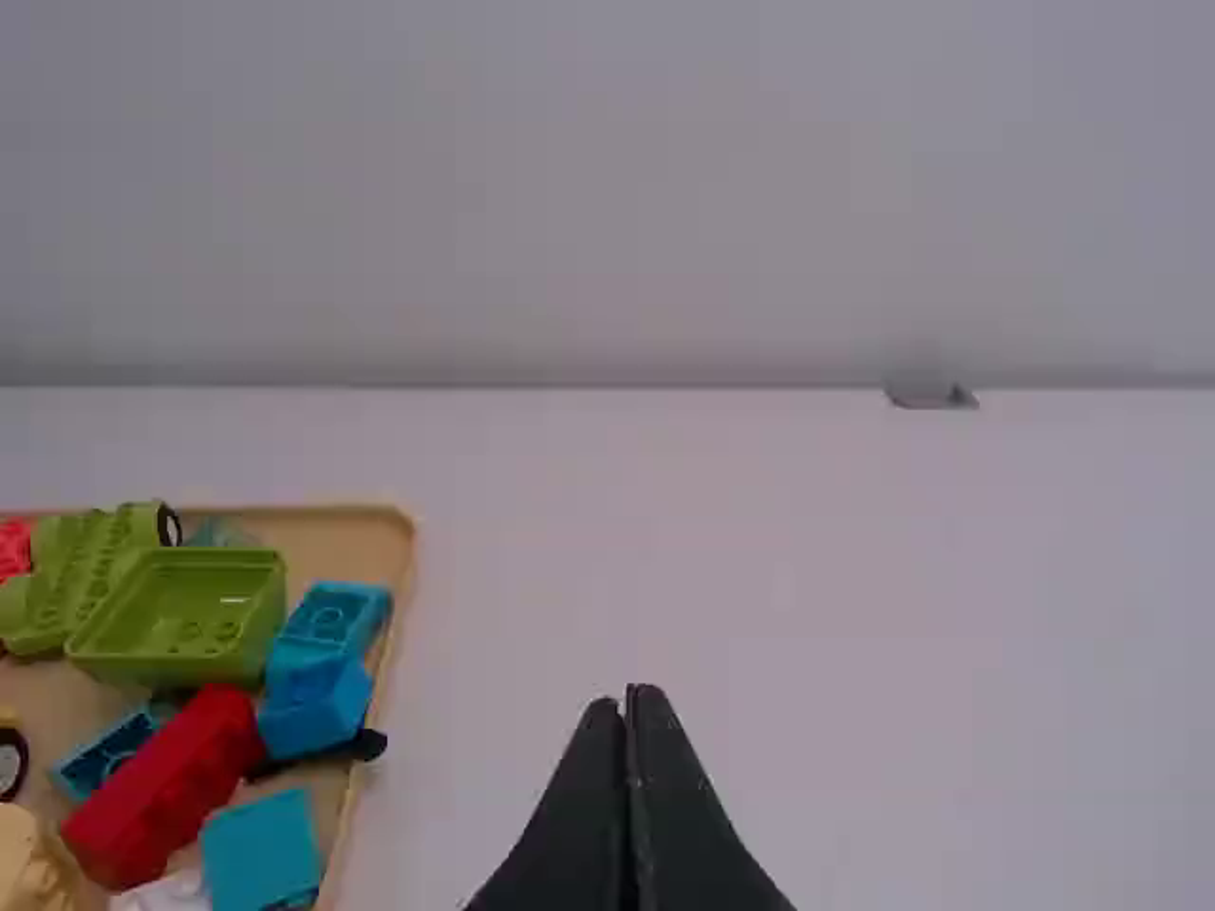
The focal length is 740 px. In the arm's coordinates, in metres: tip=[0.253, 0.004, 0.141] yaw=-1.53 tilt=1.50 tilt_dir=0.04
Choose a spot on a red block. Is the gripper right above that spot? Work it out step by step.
Red block: at (166, 790)
Where the gripper would land: below the picture
Error right in the picture ≈ -0.156 m
Error up in the picture ≈ 0.095 m
Picture right, in the arm's axes = (cos(yaw), sin(yaw)) = (cos(-1.53), sin(-1.53)) = (0.041, -0.999)
Picture up, in the arm's axes = (-sin(yaw), cos(yaw)) = (0.999, 0.041)
Move = error right · picture right + error up · picture up = -0.156 · (0.041, -0.999) + 0.095 · (0.999, 0.041) = (0.089, 0.160) m
Target = tip + move = (0.253, 0.004) + (0.089, 0.160) = (0.342, 0.164) m
Distance to move = √(0.089² + 0.160²) = 0.183 m
Lined up (within 0.02 m)? 0.183 ≥ 0.02, so no
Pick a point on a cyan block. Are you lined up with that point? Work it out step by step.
Cyan block: at (262, 849)
Where the gripper would land: below the picture
Error right in the picture ≈ -0.118 m
Error up in the picture ≈ 0.079 m
Picture right, in the arm's axes = (cos(yaw), sin(yaw)) = (cos(-1.53), sin(-1.53)) = (0.041, -0.999)
Picture up, in the arm's axes = (-sin(yaw), cos(yaw)) = (0.999, 0.041)
Move = error right · picture right + error up · picture up = -0.118 · (0.041, -0.999) + 0.079 · (0.999, 0.041) = (0.074, 0.121) m
Target = tip + move = (0.253, 0.004) + (0.074, 0.121) = (0.327, 0.125) m
Distance to move = √(0.074² + 0.121²) = 0.142 m
Lined up (within 0.02 m)? 0.142 ≥ 0.02, so no
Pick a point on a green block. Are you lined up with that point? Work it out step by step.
Green block: at (186, 617)
Where the gripper would land: below the picture
Error right in the picture ≈ -0.190 m
Error up in the picture ≈ 0.178 m
Picture right, in the arm's axes = (cos(yaw), sin(yaw)) = (cos(-1.53), sin(-1.53)) = (0.041, -0.999)
Picture up, in the arm's axes = (-sin(yaw), cos(yaw)) = (0.999, 0.041)
Move = error right · picture right + error up · picture up = -0.190 · (0.041, -0.999) + 0.178 · (0.999, 0.041) = (0.170, 0.197) m
Target = tip + move = (0.253, 0.004) + (0.170, 0.197) = (0.423, 0.201) m
Distance to move = √(0.170² + 0.197²) = 0.260 m
Lined up (within 0.02 m)? 0.260 ≥ 0.02, so no
